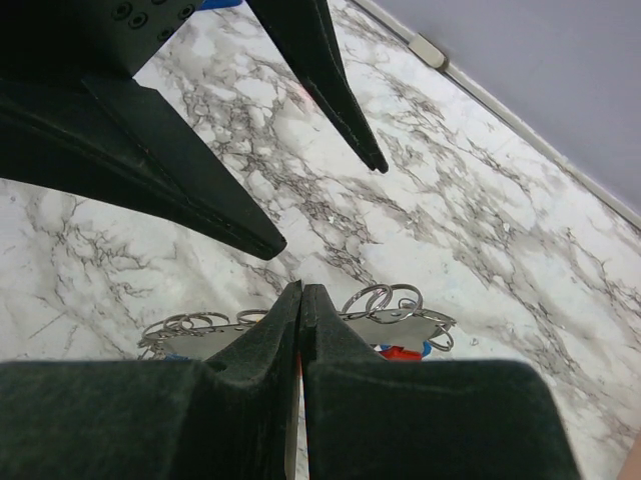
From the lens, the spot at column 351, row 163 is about 45.7 cm away.
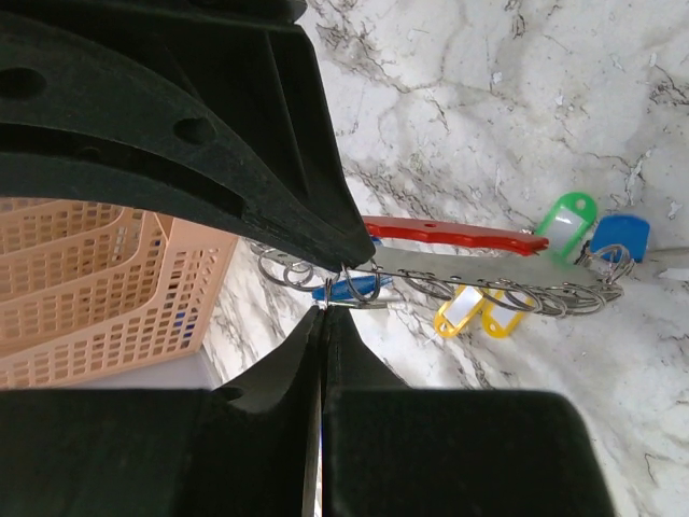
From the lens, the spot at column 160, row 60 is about 8.8 cm away.
